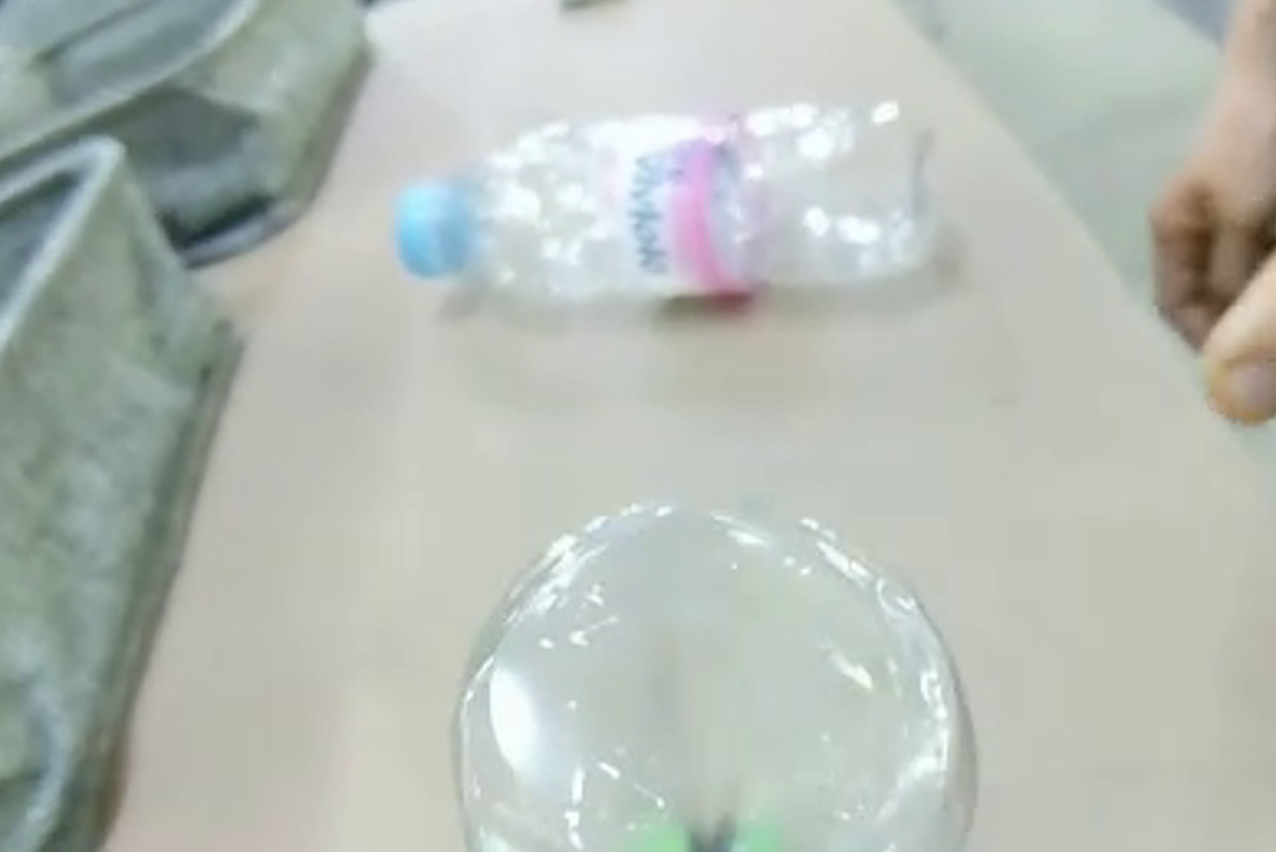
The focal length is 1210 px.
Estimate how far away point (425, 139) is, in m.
0.53
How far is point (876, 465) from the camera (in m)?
0.28
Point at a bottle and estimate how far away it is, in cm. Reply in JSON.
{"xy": [774, 199], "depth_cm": 32.7}
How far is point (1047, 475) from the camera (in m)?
0.27
